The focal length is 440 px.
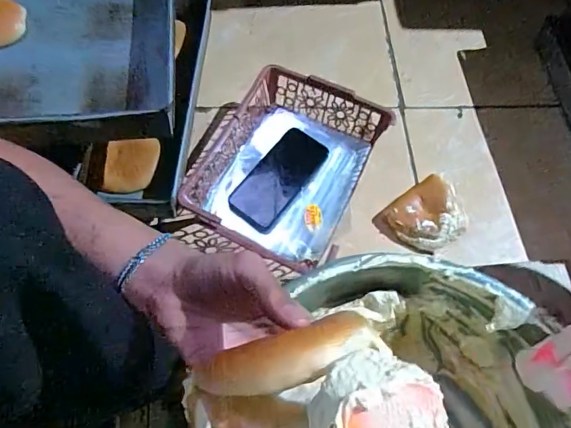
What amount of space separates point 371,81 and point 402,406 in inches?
28.78

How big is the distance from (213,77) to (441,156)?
41.1cm

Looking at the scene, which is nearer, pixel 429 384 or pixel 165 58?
pixel 429 384

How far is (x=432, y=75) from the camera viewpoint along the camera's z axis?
2.706ft

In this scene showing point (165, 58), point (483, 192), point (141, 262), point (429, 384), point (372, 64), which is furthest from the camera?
point (372, 64)

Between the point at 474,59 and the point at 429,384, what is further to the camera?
the point at 474,59

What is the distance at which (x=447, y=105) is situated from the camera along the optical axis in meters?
0.79

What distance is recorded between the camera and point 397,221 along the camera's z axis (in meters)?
0.66

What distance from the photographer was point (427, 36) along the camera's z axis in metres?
0.86

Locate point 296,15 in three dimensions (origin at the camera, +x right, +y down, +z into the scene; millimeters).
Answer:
(23, -402, 853)

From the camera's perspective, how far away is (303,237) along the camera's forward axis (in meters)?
0.66

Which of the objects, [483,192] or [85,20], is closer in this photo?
[85,20]

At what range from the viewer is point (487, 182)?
2.390 ft

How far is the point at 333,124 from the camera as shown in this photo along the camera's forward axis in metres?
0.74

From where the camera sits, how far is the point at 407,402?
19.6 centimetres

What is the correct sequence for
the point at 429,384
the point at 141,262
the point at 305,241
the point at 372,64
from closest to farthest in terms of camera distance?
the point at 429,384, the point at 141,262, the point at 305,241, the point at 372,64

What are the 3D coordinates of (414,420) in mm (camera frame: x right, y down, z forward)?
(56, 89, 200)

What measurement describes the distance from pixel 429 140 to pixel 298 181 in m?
0.25

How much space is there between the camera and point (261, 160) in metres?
0.69

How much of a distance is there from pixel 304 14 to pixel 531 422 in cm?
75.5

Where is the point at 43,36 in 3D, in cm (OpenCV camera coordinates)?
(-33.2, -24.5, 57.8)

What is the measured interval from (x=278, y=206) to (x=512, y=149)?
1.407ft

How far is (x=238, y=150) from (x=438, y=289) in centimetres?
37.2
